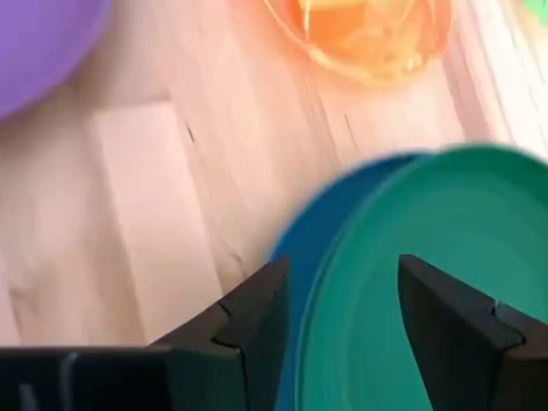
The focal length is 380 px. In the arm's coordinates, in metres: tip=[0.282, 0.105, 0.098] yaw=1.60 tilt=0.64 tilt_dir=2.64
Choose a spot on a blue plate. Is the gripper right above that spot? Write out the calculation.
Blue plate: at (305, 242)
Spot straight below the gripper: (261, 269)
Error right in the image ≈ 0.022 m
Error up in the image ≈ 0.014 m
Image right, in the arm's axes = (cos(yaw), sin(yaw)) = (cos(1.60), sin(1.60)) = (-0.029, 1.000)
Image up, in the arm's axes = (-sin(yaw), cos(yaw)) = (-1.000, -0.029)
Move = error right · image right + error up · image up = 0.022 · (-0.029, 1.000) + 0.014 · (-1.000, -0.029) = (-0.015, 0.022) m
Target = tip + move = (0.282, 0.105) + (-0.015, 0.022) = (0.267, 0.127) m
Length of the move = √((-0.015)² + 0.022²) = 0.027 m
Lined up (within 0.02 m)? 0.027 ≥ 0.02, so no
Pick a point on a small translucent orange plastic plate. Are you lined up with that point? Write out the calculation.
Small translucent orange plastic plate: at (371, 34)
Spot straight below the gripper: (261, 269)
Error right in the image ≈ 0.078 m
Error up in the image ≈ 0.171 m
Image right, in the arm's axes = (cos(yaw), sin(yaw)) = (cos(1.60), sin(1.60)) = (-0.029, 1.000)
Image up, in the arm's axes = (-sin(yaw), cos(yaw)) = (-1.000, -0.029)
Move = error right · image right + error up · image up = 0.078 · (-0.029, 1.000) + 0.171 · (-1.000, -0.029) = (-0.173, 0.073) m
Target = tip + move = (0.282, 0.105) + (-0.173, 0.073) = (0.109, 0.178) m
Length of the move = √((-0.173)² + 0.073²) = 0.188 m
Lined up (within 0.02 m)? 0.188 ≥ 0.02, so no
